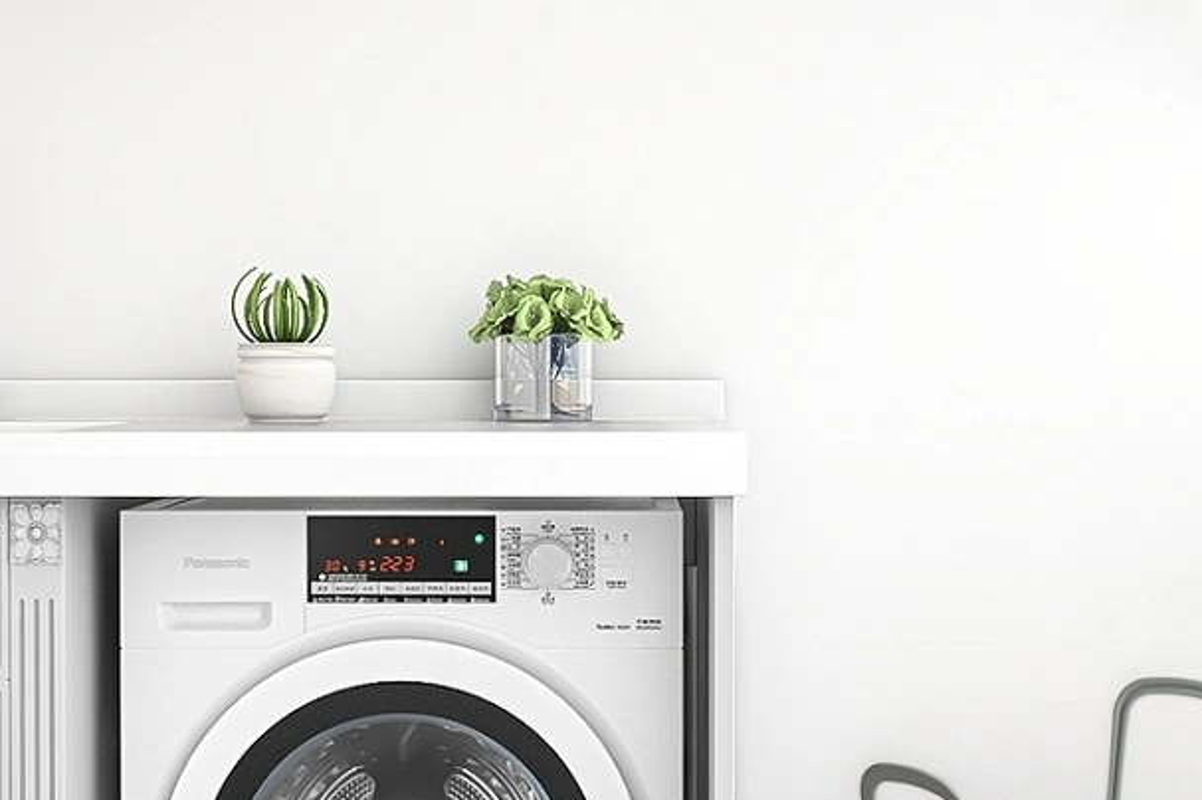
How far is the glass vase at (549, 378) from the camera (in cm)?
245.3
